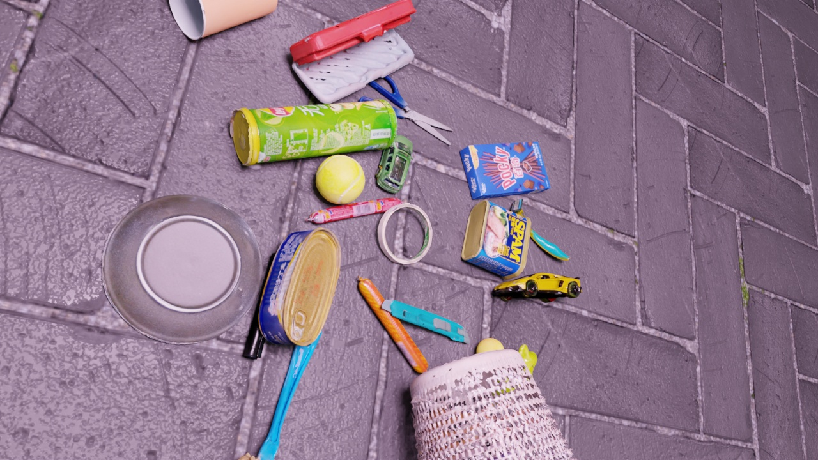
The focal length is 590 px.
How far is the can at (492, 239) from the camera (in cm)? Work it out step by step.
Opposite edges: (522, 211), (501, 277)
Physical size across the view ≈ 10.6 cm
Apparent size = √((522 - 501)² + (277 - 211)²) = 69 px
Depth = focal length · physical size / apparent size = 590 · 10.6 / 69 = 90.6 cm
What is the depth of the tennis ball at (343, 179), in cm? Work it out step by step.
Opposite edges: (340, 154), (340, 204)
Physical size across the view ≈ 6.7 cm
Apparent size = 204 - 154 = 50 px
Depth = focal length · physical size / apparent size = 590 · 6.7 / 50 = 79.1 cm
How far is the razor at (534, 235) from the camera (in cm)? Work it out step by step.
Opposite edges: (514, 200), (563, 261)
Physical size across the view ≈ 12.9 cm
Apparent size = √((563 - 514)² + (261 - 200)²) = 78 px
Depth = focal length · physical size / apparent size = 590 · 12.9 / 78 = 97.6 cm
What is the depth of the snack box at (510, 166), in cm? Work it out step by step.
Opposite edges: (465, 173), (544, 164)
Physical size across the view ≈ 13.2 cm
Apparent size = √((544 - 465)² + (173 - 164)²) = 80 px
Depth = focal length · physical size / apparent size = 590 · 13.2 / 80 = 97.3 cm
